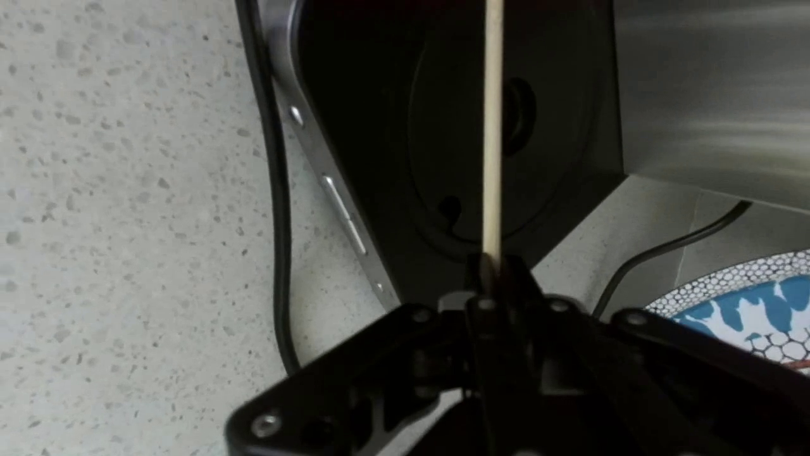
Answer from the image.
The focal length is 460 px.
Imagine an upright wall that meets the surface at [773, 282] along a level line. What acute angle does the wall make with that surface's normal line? 58 deg
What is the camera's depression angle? 48 deg
